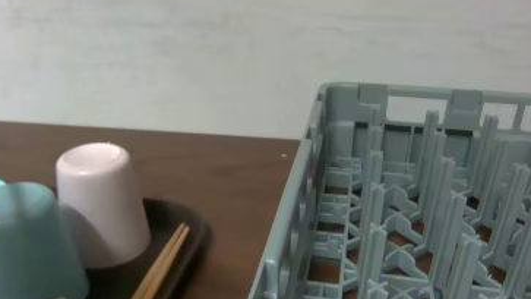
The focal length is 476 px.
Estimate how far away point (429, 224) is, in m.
0.40
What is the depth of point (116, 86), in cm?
62.7
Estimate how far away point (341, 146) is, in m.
0.49
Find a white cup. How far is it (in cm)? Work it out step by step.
Pixel: (104, 202)
Edges: (86, 143), (117, 265)
Size in the image = sqrt((117 - 86)^2 + (265 - 143)^2) = 126 px
Physical size: about 10.2 cm
Depth = focal length * physical size / size in the image = 476 * 10.2 / 126 = 38.5 cm
